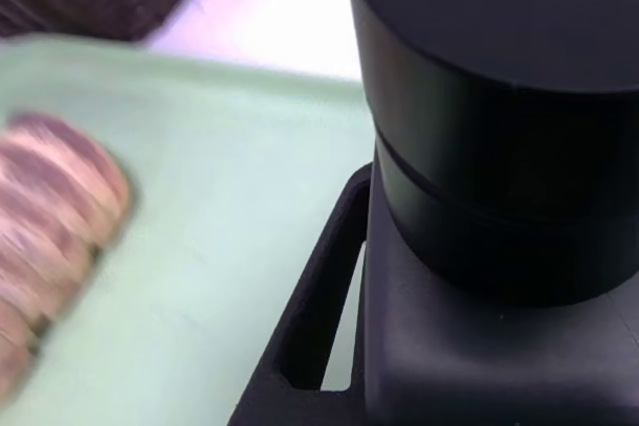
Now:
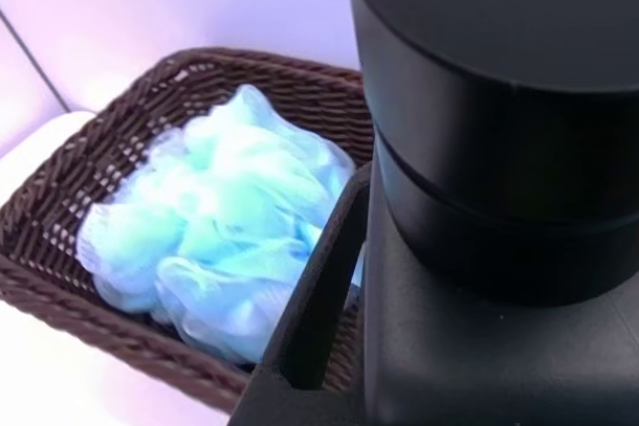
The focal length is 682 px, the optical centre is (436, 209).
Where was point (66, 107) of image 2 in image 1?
out of view
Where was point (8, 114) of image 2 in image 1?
out of view
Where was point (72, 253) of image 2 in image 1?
out of view
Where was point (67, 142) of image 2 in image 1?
out of view
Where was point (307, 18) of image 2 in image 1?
out of view
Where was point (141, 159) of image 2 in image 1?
out of view
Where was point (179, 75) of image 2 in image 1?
out of view
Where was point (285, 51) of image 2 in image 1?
out of view
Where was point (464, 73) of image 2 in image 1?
on the gripper
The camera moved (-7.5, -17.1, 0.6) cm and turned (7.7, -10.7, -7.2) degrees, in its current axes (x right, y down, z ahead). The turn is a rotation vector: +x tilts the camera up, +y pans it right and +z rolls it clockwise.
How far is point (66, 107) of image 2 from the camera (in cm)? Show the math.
In image 1: out of view, so can't triangulate
Estimated depth: about 63.6 cm
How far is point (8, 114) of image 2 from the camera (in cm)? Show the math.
In image 1: out of view, so can't triangulate
Estimated depth: about 59.5 cm
